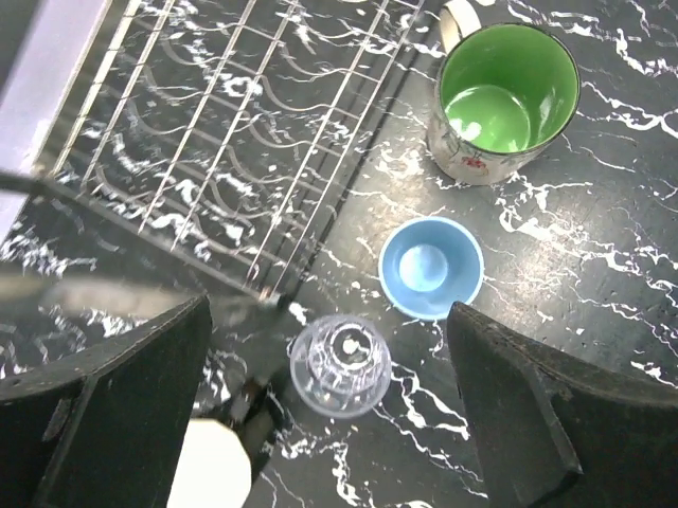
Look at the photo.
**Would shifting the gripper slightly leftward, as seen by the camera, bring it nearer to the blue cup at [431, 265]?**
No.

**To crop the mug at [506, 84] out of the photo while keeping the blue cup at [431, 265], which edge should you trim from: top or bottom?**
Top.

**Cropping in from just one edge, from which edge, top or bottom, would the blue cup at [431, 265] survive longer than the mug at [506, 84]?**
Top.

